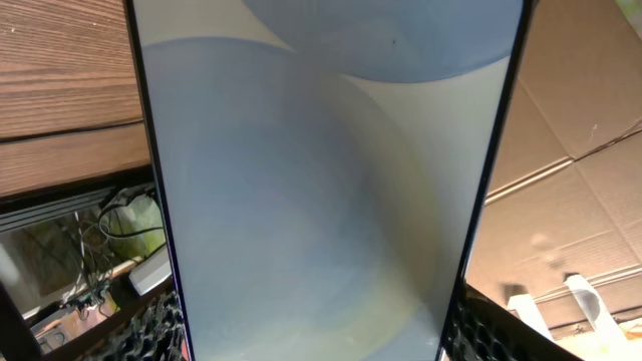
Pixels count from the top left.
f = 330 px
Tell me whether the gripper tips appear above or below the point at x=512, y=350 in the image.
The gripper tips appear above the point at x=512, y=350 in the image.
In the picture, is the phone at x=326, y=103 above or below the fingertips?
The phone at x=326, y=103 appears above the fingertips in the picture.
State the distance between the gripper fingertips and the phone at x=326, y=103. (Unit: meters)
0.057 meters away.
